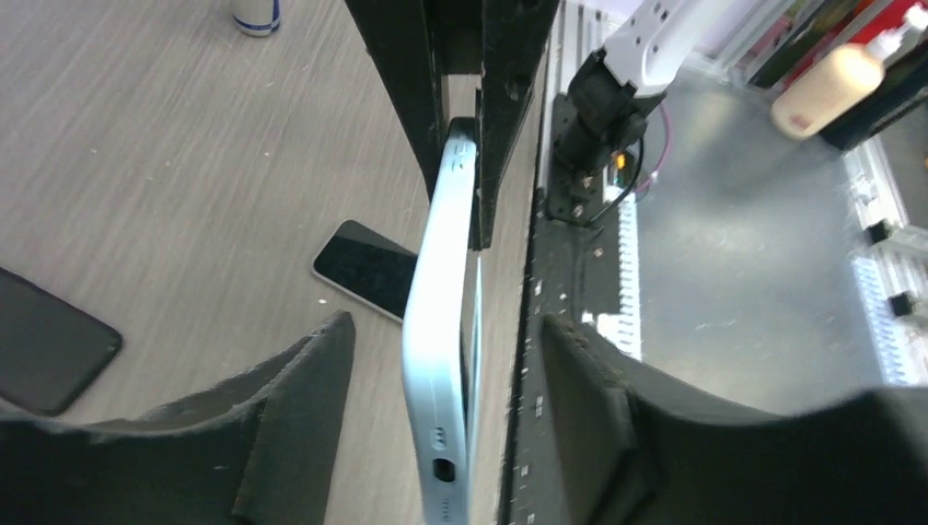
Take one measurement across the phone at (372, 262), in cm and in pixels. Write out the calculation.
True size: about 6.8 cm
Edge pixels: (354, 297), (386, 238)
Size in the image = sqrt((386 - 354)^2 + (297 - 238)^2) = 67 px
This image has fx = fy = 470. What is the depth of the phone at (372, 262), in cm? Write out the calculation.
Distance from the camera = focal length * true size / size in the image = 470 * 6.8 / 67 = 47.7 cm
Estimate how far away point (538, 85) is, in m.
0.64
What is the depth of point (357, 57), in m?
0.58
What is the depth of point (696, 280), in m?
0.56
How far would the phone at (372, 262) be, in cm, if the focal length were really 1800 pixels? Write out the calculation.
Distance from the camera = focal length * true size / size in the image = 1800 * 6.8 / 67 = 182.7 cm
